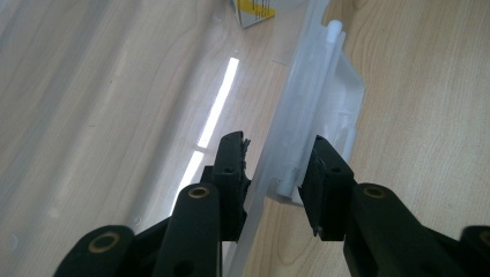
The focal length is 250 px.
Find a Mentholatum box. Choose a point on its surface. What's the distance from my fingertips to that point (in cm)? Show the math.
Where the fingertips would meet: pixel (266, 155), depth ≈ 11.4 cm
Mentholatum box: pixel (254, 14), depth ≈ 18.7 cm
Forward = object depth − fingertip depth = 18.7 − 11.4 = 7.3 cm
Right of the fingertips ≈ -0.2 cm
Down from the fingertips ≈ -10.1 cm
Total distance = √(forward² + right² + down²) = √(7.3² + (-0.2)² + (-10.1)²) = 12.5 cm
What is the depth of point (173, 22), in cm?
20.0
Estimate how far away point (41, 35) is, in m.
0.20
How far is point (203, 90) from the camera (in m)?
0.19
